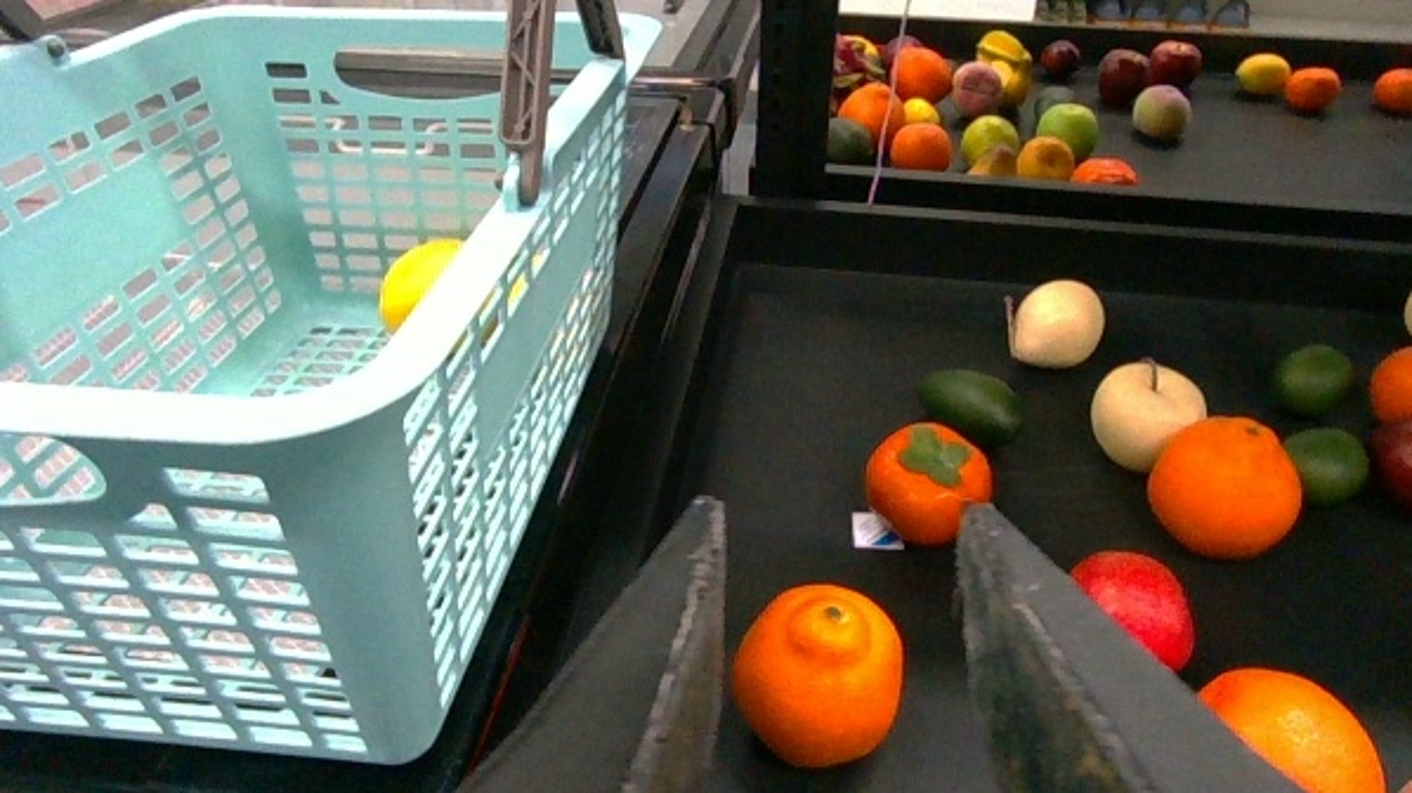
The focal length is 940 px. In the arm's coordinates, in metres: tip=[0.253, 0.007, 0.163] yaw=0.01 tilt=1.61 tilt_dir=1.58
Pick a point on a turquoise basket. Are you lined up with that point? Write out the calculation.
Turquoise basket: at (270, 499)
Going straight down, the gripper lands: below the picture
Offset right in the picture ≈ -0.127 m
Offset up in the picture ≈ 0.109 m
Picture right, in the arm's axes = (cos(yaw), sin(yaw)) = (cos(0.01), sin(0.01)) = (1.000, 0.010)
Picture up, in the arm's axes = (-sin(yaw), cos(yaw)) = (-0.010, 1.000)
Move = offset right × picture right + offset up × picture up = -0.127 × (1.000, 0.010) + 0.109 × (-0.010, 1.000) = (-0.128, 0.108) m
New position = tip + move = (0.253, 0.007) + (-0.128, 0.108) = (0.125, 0.115) m
Length of the move = √((-0.128)² + 0.108²) = 0.167 m
Lined up (within 0.02 m)? 0.167 ≥ 0.02, so no
